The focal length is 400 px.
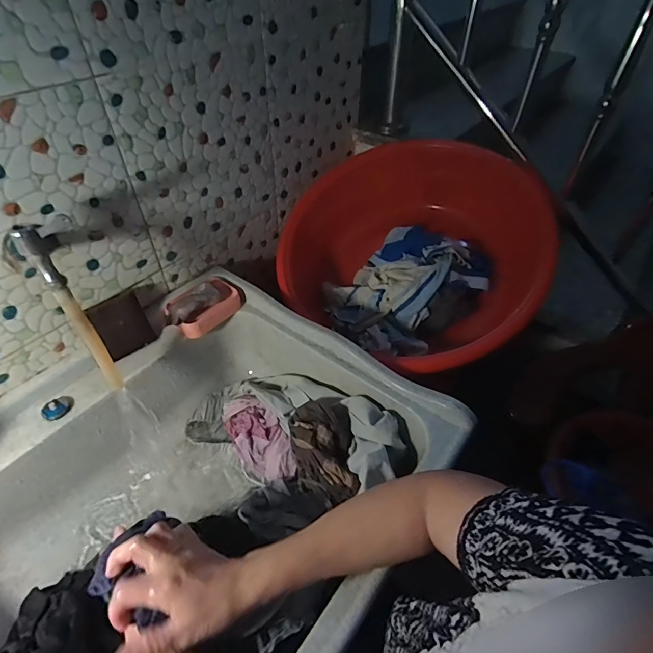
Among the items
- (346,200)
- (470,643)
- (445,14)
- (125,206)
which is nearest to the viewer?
(470,643)

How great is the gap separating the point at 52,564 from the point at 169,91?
2.435 ft

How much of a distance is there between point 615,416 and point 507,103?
878 millimetres

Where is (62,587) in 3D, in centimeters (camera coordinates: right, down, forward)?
(-32.1, 31.7, 48.2)

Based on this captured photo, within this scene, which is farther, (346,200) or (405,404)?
(346,200)

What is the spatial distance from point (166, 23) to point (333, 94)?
1.355 feet

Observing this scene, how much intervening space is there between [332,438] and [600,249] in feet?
2.248

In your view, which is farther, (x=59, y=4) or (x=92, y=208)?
(x=92, y=208)

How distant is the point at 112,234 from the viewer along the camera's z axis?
612 mm

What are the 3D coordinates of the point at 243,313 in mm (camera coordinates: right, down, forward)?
(-158, -25, 758)

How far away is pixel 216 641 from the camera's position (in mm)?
430

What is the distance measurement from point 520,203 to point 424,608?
2.220ft

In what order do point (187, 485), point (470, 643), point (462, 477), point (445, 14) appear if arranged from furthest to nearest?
point (445, 14), point (187, 485), point (462, 477), point (470, 643)

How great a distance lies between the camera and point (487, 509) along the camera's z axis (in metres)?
0.330

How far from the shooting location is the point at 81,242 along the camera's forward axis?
58.0 centimetres

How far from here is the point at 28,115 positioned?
461mm

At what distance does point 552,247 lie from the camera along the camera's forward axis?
0.731 meters

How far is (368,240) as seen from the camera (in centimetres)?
109.2

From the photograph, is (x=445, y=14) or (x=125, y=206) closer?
(x=125, y=206)

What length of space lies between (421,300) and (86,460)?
0.664 metres

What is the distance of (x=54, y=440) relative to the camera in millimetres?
587

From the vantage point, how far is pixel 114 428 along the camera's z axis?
652mm

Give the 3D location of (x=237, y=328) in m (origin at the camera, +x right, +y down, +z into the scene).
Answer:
(-0.174, 0.003, 0.778)
